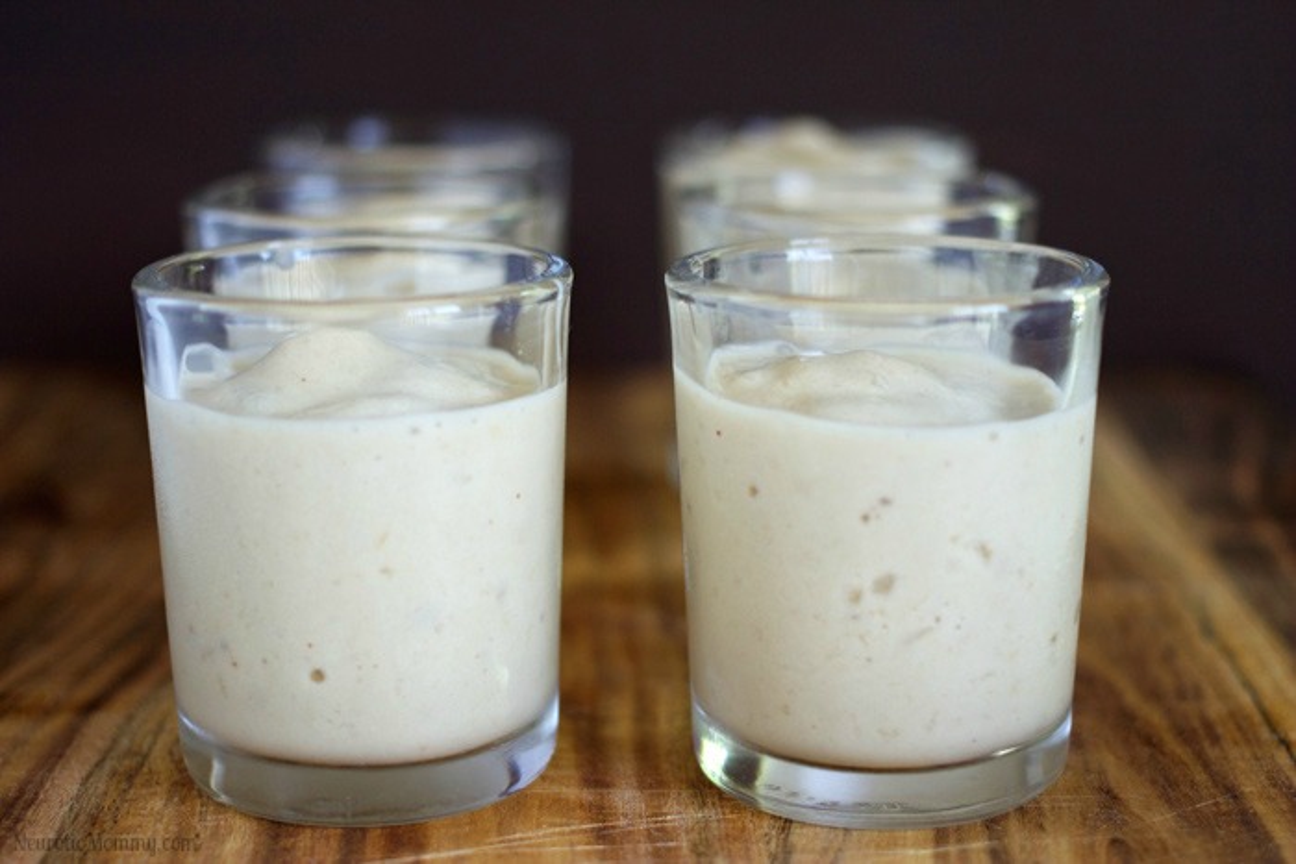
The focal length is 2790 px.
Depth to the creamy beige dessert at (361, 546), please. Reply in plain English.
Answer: Depth: 35.8 cm.
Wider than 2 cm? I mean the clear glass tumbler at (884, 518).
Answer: yes
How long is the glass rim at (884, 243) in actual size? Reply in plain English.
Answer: My estimate is 5.8 cm.
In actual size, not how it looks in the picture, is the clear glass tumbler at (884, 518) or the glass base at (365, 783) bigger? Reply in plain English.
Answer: The clear glass tumbler is bigger in reality.
